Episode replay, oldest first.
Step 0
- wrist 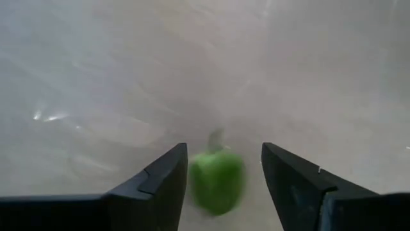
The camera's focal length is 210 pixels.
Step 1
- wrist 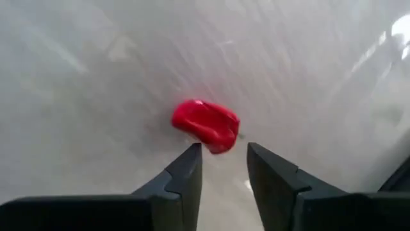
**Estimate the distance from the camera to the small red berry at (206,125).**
110 mm

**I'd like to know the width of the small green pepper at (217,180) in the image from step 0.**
38 mm

